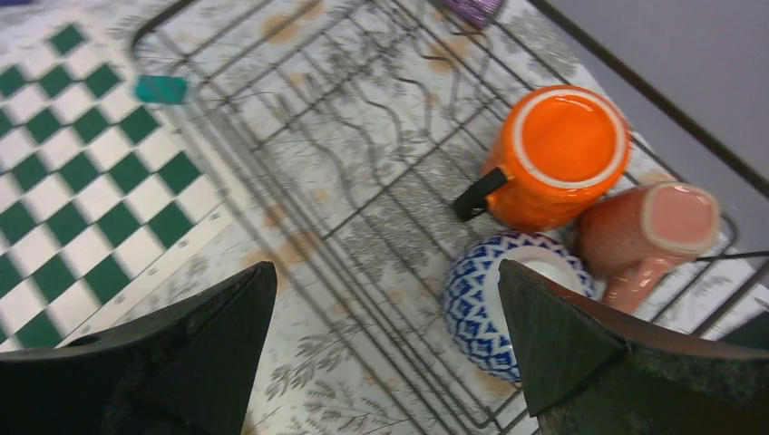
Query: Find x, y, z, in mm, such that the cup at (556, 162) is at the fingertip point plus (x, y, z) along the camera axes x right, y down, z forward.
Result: (109, -56, 102)
